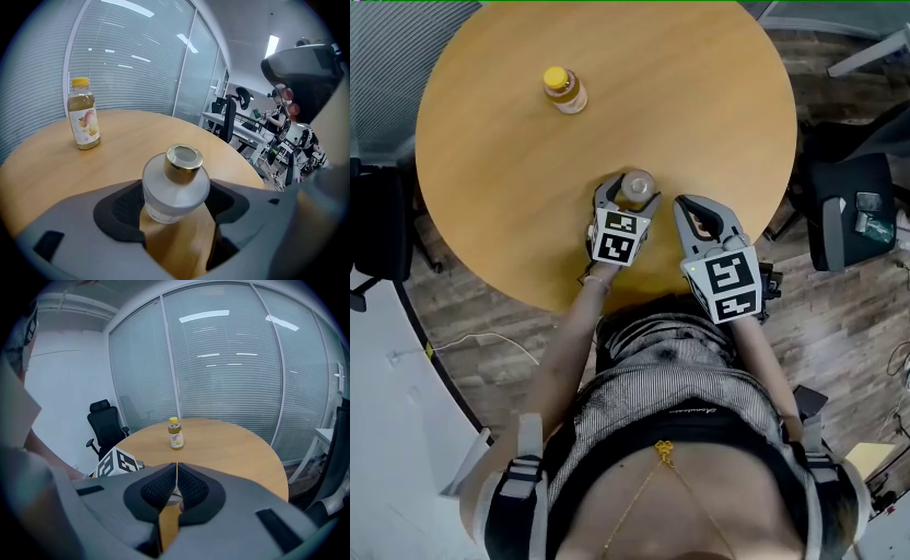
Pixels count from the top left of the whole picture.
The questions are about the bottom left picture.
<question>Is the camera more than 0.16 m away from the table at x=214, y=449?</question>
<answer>yep</answer>
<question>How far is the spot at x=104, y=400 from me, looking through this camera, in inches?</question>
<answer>about 44.2 in</answer>
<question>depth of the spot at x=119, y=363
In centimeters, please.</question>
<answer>about 96.7 cm</answer>
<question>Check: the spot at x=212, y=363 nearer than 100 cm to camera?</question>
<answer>yep</answer>
